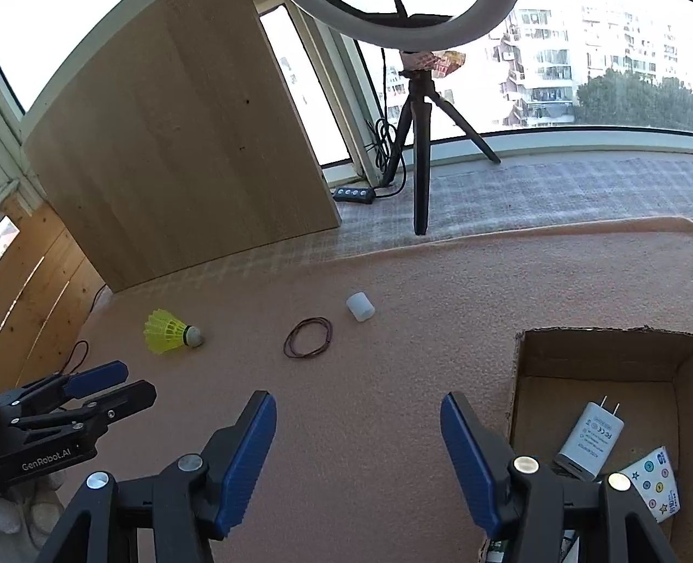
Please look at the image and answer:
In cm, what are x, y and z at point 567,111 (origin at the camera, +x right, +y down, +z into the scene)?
(35.6, -29.0, 41.3)

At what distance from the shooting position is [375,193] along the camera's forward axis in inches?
18.87

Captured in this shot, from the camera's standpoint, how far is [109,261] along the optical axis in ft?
1.87

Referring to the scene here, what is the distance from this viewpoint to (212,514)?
0.06 meters

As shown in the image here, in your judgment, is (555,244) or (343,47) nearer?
(555,244)

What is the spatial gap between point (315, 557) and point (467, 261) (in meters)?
0.32

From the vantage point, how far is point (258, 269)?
18.50 inches

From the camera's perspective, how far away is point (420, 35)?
0.26 metres

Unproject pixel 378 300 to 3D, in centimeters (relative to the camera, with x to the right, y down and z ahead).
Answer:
(3.4, 1.9, 35.3)

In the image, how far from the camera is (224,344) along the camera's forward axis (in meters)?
0.39

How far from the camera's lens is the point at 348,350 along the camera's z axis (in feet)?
1.06

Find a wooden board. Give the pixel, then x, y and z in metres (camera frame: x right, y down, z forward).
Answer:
(175, 128), at (-0.235, -0.215, 0.388)

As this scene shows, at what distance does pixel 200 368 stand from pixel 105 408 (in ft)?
0.76

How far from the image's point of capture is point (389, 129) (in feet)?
1.37

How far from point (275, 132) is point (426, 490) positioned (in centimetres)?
41.2

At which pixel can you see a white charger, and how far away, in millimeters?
(590, 441), 163 millimeters

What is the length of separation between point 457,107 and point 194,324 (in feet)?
1.68

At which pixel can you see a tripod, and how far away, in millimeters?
[417,112], 349 millimeters

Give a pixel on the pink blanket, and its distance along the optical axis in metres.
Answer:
[382, 423], 0.263 metres

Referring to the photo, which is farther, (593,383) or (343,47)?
(343,47)

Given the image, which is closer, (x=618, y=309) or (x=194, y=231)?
(x=618, y=309)
